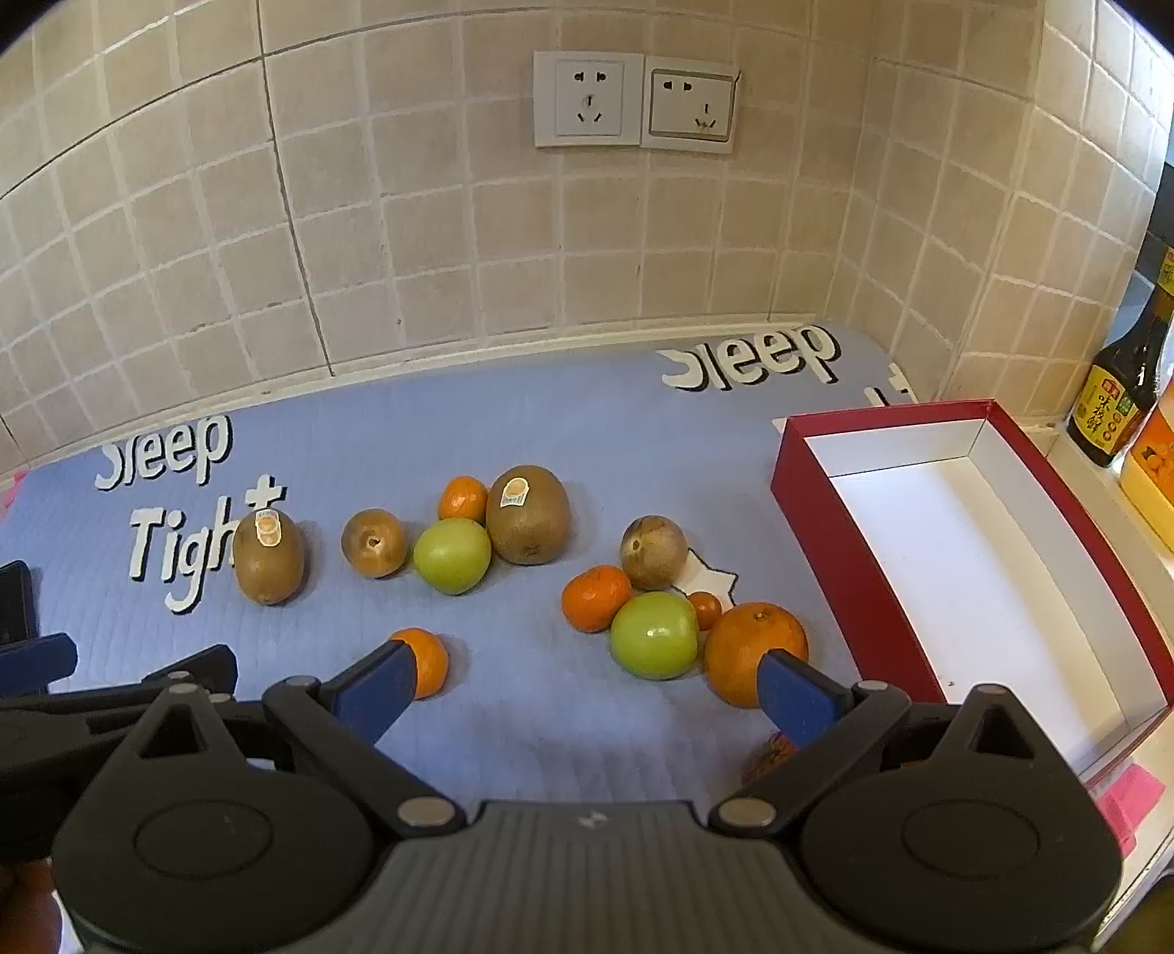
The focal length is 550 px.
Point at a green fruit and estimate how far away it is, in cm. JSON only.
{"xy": [654, 627], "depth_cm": 27.5}
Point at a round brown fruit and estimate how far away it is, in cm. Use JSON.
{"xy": [373, 534], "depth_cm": 31.9}
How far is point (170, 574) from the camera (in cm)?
32.7
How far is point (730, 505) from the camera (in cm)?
38.1
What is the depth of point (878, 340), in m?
0.451
